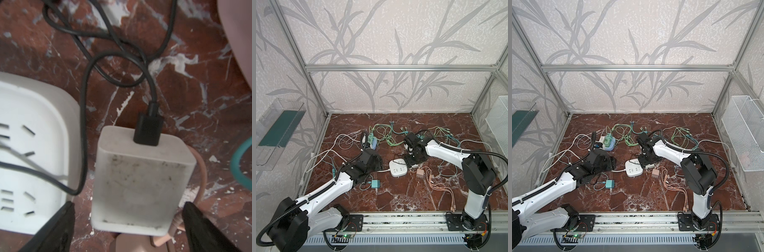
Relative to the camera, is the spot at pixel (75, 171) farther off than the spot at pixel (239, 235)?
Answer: No.
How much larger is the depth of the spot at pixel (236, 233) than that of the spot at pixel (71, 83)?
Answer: Roughly 3.3 centimeters.
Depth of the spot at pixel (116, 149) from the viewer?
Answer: It's roughly 7.3 centimeters from the lens.
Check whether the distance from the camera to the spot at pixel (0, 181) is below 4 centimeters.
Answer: No.
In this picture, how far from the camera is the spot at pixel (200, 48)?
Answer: Looks like 8.8 centimeters.
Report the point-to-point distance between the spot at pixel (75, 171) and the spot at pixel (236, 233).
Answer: About 15.7 centimeters.
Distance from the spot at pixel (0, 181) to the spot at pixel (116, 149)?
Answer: Straight line: 7.6 centimeters.
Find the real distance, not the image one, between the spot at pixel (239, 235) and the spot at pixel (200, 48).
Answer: Best guess: 15.9 centimeters.
